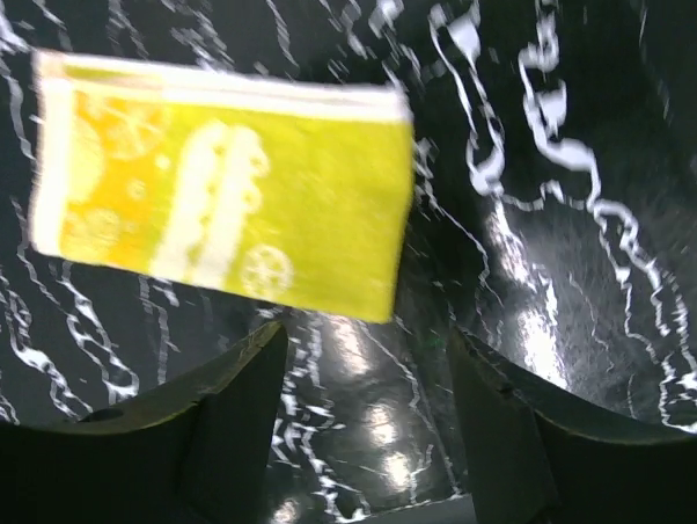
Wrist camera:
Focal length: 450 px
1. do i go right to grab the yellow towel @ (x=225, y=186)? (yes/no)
No
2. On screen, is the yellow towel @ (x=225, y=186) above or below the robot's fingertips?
Above
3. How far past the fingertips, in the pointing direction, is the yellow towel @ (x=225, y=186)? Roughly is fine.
Roughly 0.13 m
